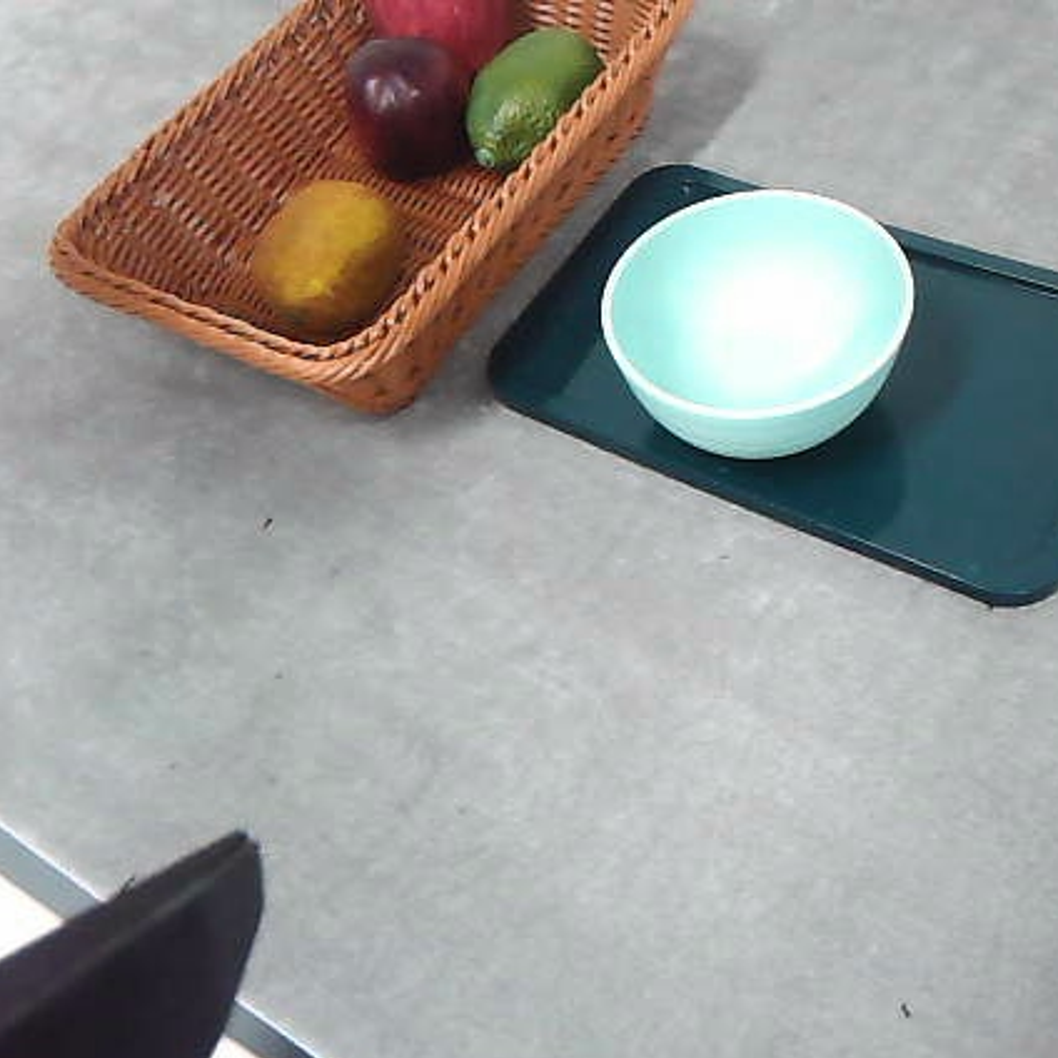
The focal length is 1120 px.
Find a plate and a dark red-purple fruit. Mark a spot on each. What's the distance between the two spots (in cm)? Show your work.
Plate: pixel (1051, 400), depth ~ 46.1 cm
Dark red-purple fruit: pixel (405, 101), depth ~ 53.0 cm
Offset in the image plane ~ 31.9 cm
Depth offset = 53.0 - 46.1 = 6.9 cm
Straight-line distance = sqrt(offset in the image plane**2 + depth offset**2) = sqrt(31.9**2 + 6.9**2) = 32.6 cm
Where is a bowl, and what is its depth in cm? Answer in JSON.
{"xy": [762, 323], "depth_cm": 48.5}
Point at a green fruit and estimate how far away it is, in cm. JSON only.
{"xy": [530, 91], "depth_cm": 52.4}
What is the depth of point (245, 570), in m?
0.471
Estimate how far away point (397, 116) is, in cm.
53.3
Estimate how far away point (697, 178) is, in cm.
55.9
